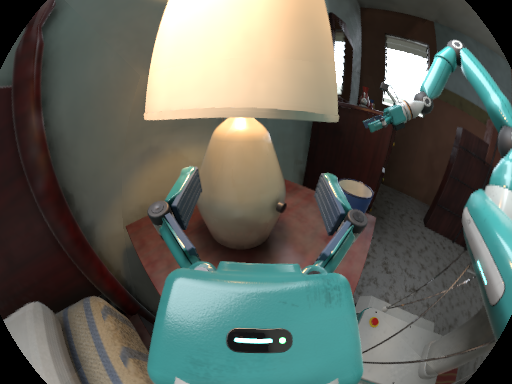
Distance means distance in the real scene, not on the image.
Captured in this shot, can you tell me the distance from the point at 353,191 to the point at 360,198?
8.3 cm

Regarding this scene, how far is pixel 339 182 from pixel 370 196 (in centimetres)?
7.5

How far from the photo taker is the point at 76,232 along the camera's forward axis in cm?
19.4

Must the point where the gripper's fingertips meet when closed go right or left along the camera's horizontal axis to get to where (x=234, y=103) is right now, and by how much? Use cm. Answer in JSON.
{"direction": "left", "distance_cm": 1.7}

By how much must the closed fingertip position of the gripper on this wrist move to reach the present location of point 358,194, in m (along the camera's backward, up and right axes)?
(-0.218, -0.015, 0.239)

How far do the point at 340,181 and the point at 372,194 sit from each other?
0.256 ft

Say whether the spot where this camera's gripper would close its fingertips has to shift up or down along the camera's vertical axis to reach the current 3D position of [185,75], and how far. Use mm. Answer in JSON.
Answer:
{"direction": "up", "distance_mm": 78}

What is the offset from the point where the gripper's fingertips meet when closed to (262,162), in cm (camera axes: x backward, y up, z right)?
(-8.1, 2.9, 0.6)

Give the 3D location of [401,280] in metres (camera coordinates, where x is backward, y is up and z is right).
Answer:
(-0.730, -0.585, 0.962)

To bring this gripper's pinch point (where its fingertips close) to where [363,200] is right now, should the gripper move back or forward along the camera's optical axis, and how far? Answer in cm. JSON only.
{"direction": "forward", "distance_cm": 15.1}

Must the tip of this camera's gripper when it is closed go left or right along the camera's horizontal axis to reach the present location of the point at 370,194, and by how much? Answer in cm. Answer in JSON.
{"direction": "right", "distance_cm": 24.5}

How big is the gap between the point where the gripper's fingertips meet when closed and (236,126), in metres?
0.107

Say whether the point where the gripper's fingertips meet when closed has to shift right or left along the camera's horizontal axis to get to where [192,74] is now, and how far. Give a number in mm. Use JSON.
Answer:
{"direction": "left", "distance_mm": 49}

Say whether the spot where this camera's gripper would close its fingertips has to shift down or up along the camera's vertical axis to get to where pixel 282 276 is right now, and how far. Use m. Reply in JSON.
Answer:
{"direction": "down", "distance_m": 0.039}

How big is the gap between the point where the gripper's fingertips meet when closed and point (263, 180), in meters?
0.085

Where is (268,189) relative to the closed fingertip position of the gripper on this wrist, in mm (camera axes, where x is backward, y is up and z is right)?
(-90, -5, 14)

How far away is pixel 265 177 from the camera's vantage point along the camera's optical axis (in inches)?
8.73

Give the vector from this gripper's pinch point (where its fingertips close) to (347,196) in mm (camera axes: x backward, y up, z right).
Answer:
(-165, -18, 176)

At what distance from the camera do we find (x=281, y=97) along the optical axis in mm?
108

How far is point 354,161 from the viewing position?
31.84 inches
